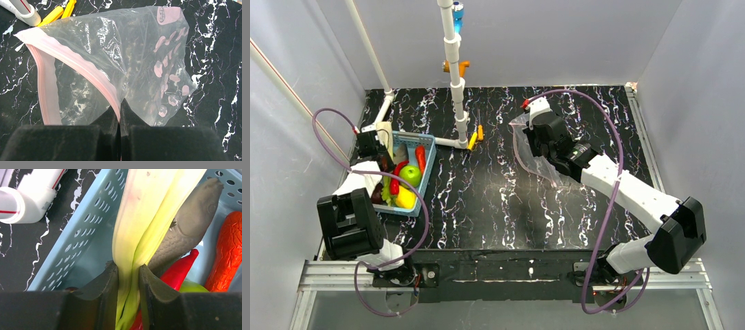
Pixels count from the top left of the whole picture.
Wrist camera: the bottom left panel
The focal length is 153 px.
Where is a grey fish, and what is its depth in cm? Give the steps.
Location: (192, 225)
Edge pixels: (166, 266), (216, 178)
Span in the image = sqrt((216 - 166)^2 + (266 - 178)^2) = 101 px
Actual span ≈ 10.1 cm
Depth = focal length * actual span / span in the image = 153 * 10.1 / 101 = 15.3 cm
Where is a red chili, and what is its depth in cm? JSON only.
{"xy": [181, 266], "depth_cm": 14.9}
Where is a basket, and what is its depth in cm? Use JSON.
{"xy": [76, 220], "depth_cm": 10.9}
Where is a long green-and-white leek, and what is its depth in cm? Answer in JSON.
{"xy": [150, 207], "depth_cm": 8.8}
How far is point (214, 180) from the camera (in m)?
0.15
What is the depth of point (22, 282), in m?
0.20
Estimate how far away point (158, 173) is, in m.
0.08
